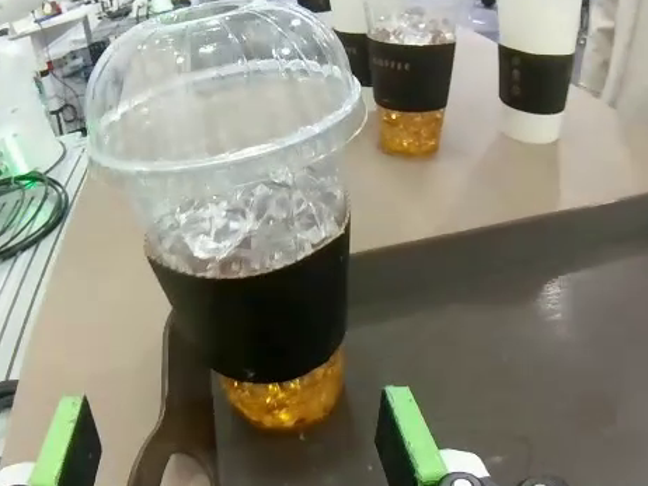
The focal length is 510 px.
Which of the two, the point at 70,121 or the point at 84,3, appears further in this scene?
the point at 70,121

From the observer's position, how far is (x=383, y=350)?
266 millimetres

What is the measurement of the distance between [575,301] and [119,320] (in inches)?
11.17

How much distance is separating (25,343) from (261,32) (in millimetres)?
494

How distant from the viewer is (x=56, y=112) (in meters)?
2.430

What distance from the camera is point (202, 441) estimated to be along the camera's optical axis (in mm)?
219

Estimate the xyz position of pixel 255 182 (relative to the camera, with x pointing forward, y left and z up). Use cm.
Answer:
(13.8, 1.9, 1.7)

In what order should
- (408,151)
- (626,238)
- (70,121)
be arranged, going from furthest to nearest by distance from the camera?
(70,121) → (408,151) → (626,238)

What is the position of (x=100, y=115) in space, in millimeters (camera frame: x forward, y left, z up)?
(135, 65, 38)

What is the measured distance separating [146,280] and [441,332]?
197 mm

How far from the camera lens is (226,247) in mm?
152

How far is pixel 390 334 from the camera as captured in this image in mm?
275

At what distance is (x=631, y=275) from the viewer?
29.3cm

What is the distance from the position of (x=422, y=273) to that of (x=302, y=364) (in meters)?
0.127

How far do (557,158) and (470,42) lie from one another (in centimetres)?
41.2

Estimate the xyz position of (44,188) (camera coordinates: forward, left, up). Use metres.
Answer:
(0.766, 0.473, 0.094)

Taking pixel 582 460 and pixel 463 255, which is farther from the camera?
pixel 463 255

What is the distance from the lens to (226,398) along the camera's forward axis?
0.243m

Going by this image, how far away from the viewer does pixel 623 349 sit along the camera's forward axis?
0.806ft

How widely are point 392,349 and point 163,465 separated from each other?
0.437 ft

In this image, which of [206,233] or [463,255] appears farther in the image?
[463,255]

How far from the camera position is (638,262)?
11.89 inches

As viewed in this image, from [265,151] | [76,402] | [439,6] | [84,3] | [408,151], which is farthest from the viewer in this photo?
[84,3]
